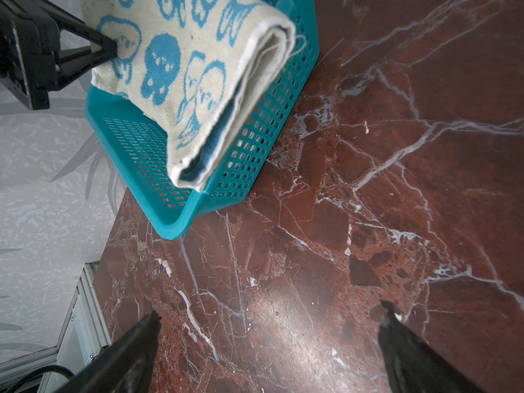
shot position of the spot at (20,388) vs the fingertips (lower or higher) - Lower
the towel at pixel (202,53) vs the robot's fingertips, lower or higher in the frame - Higher
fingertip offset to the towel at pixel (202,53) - Left 5.0 cm, up 10.5 cm, forward 15.7 cm
